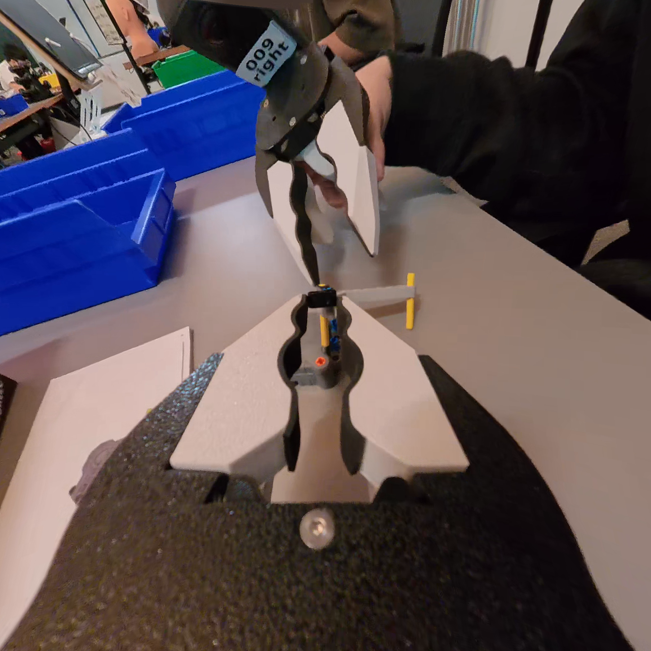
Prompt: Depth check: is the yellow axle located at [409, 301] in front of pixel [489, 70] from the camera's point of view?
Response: Yes

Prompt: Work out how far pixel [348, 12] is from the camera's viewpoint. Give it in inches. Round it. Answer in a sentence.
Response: Pixel [348, 12] has a depth from the camera of 27in.

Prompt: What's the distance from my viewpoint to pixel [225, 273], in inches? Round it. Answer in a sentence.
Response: From the viewpoint of this photo, pixel [225, 273] is 12in away.

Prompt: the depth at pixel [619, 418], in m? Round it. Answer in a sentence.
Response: The estimated depth of pixel [619, 418] from the camera is 0.15m.

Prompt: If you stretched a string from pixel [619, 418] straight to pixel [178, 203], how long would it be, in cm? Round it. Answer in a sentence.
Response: The 3D distance between pixel [619, 418] and pixel [178, 203] comes to 54cm.

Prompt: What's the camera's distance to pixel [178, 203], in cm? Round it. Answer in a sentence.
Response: From where the picture was taken, pixel [178, 203] is about 45cm away.

